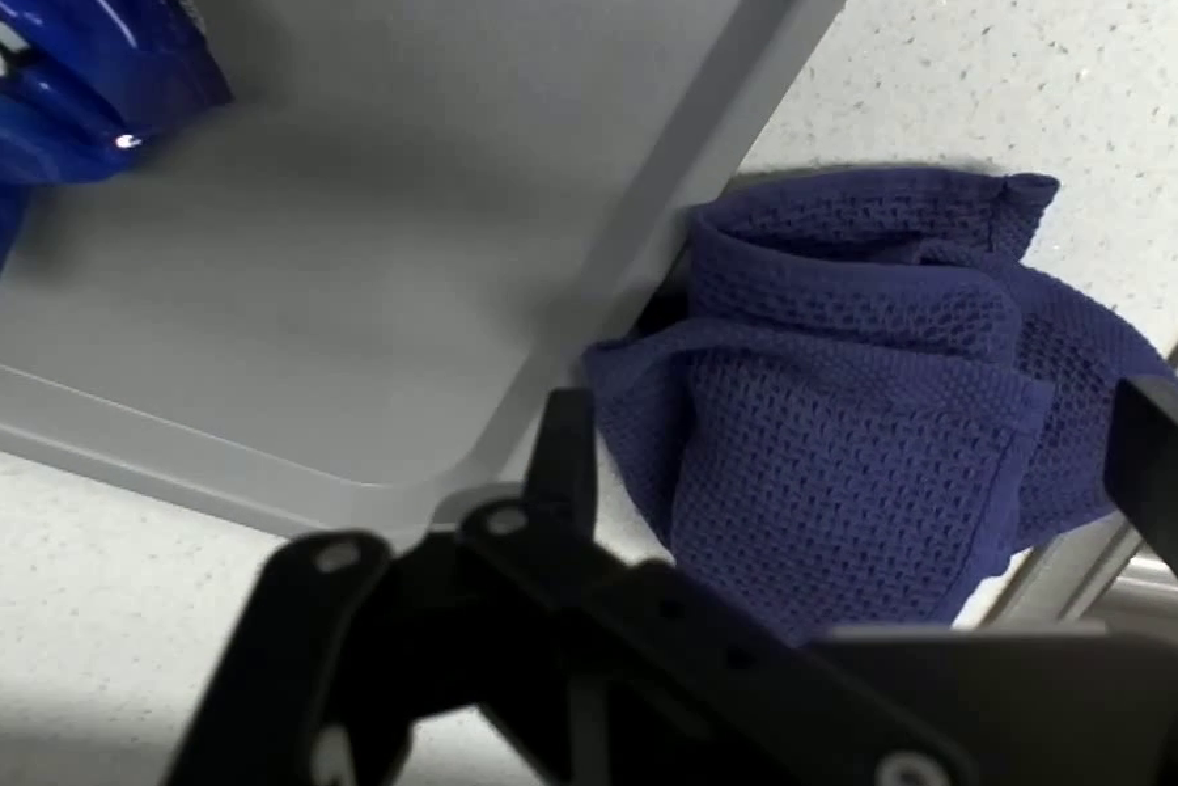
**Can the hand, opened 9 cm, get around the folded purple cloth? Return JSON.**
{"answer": false}

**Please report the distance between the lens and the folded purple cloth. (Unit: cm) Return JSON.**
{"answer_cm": 26.9}

